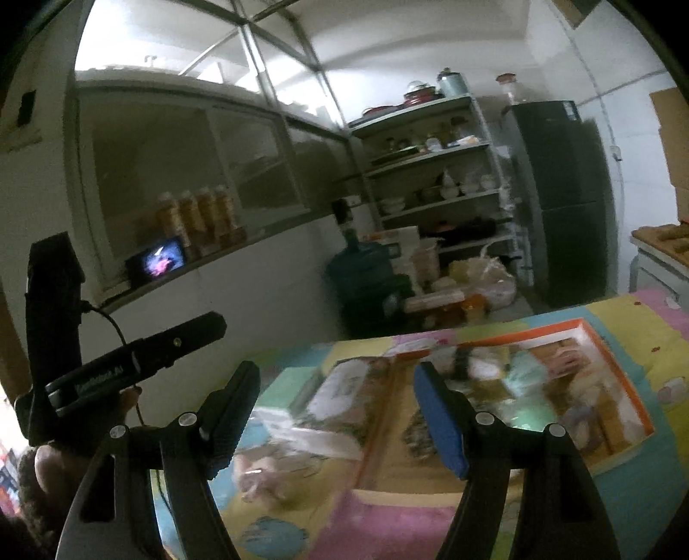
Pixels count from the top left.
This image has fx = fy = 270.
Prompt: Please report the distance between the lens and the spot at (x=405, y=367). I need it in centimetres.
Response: 38.1 cm

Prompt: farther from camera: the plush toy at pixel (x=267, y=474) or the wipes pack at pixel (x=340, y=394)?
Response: The wipes pack

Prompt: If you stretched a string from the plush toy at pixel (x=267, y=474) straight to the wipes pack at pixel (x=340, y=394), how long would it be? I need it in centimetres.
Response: 13.0 cm

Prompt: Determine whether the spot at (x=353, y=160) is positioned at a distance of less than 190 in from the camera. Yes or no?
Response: Yes

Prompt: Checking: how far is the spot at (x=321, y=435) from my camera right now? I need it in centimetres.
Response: 25.4 cm

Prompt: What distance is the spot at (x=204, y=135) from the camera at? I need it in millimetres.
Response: 694 mm

